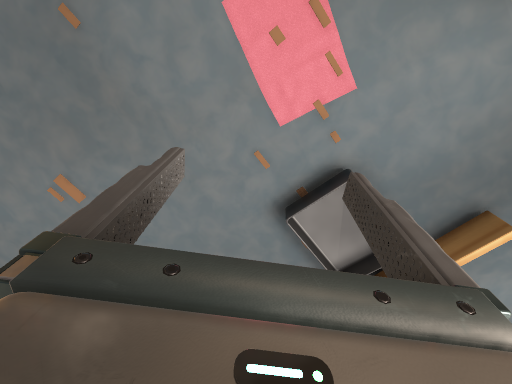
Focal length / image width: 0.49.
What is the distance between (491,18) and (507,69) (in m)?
0.088

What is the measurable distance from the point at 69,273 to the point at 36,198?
2.229 ft

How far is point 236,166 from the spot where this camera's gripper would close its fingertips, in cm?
32.5

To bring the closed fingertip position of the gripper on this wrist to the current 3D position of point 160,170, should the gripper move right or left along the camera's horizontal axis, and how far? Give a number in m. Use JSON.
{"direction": "left", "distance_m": 0.065}

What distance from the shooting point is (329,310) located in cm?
6.6

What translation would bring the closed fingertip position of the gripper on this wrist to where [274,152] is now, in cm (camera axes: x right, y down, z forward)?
(2.8, -6.3, 30.3)

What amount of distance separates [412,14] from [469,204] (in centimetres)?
38.3

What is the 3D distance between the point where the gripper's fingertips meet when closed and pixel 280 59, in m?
0.315

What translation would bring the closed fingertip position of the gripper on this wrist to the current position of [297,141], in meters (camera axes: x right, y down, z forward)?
(0.071, -0.082, 0.292)

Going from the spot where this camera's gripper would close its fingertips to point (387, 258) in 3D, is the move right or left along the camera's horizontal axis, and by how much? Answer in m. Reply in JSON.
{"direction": "right", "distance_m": 0.060}

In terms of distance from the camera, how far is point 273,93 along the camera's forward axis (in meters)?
0.464

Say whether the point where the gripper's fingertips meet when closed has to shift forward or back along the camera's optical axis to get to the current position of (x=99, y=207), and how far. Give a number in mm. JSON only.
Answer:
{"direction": "back", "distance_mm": 95}

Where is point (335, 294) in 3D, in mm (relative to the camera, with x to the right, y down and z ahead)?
(22, 28, 71)

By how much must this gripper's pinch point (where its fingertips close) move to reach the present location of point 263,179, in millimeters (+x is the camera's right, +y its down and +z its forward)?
(7, -12, 328)

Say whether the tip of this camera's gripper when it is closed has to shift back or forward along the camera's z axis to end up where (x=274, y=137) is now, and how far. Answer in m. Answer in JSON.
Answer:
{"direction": "forward", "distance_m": 0.290}

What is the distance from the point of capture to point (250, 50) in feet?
1.431

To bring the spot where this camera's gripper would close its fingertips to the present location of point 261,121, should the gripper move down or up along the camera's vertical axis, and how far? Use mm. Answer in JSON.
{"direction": "up", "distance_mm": 117}

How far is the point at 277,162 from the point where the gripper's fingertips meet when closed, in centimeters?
31.6

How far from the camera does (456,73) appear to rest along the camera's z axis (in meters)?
0.438

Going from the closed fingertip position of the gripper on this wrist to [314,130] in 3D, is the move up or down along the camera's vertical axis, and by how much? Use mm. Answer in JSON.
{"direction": "up", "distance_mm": 101}
